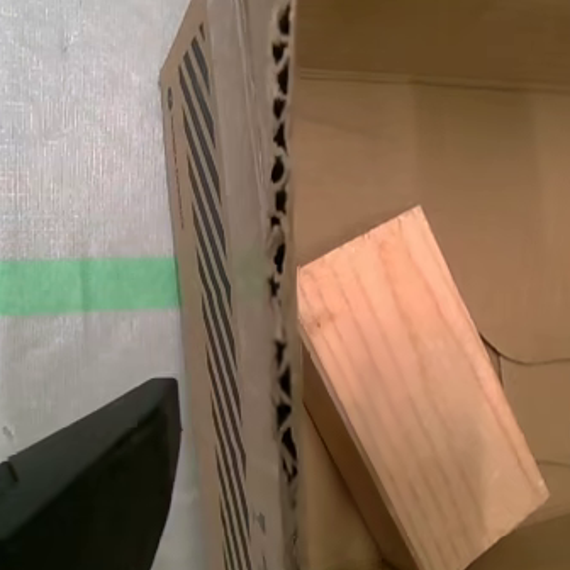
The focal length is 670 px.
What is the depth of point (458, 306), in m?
0.220
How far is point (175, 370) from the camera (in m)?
0.227
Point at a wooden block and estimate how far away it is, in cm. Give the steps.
Pixel: (404, 394)
Edge pixels: (337, 249), (477, 554)
Size in the image = sqrt((477 - 337)^2 + (554 - 249)^2) = 336 px
Real size ≈ 11.3 cm
Distance = focal length * real size / size in the image = 670 * 11.3 / 336 = 22.5 cm
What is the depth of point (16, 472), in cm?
7.0
